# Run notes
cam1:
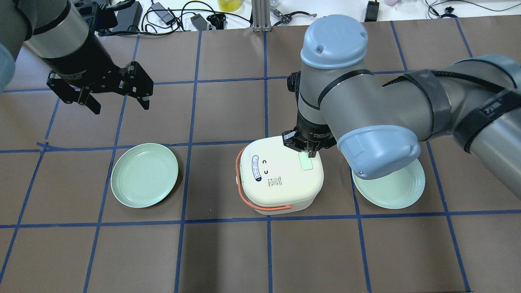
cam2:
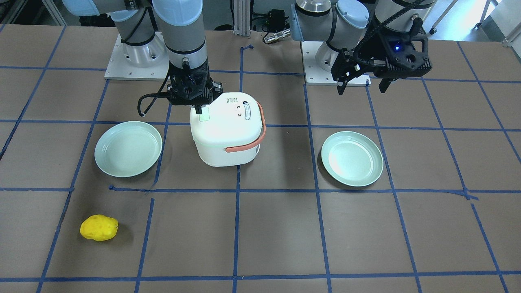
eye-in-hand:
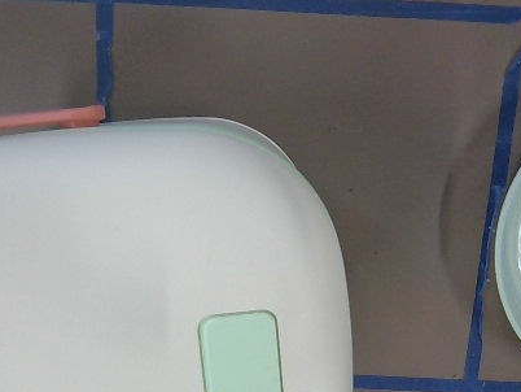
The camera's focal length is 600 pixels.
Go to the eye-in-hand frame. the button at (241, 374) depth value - 0.196 m
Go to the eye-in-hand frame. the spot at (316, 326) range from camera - 0.198 m
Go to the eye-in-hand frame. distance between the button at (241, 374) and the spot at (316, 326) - 0.029 m
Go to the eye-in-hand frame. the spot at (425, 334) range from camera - 0.395 m
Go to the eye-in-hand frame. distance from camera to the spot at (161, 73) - 0.365 m
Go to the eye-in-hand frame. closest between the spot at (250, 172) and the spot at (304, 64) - the spot at (250, 172)
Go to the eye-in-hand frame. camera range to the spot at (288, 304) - 0.195 m
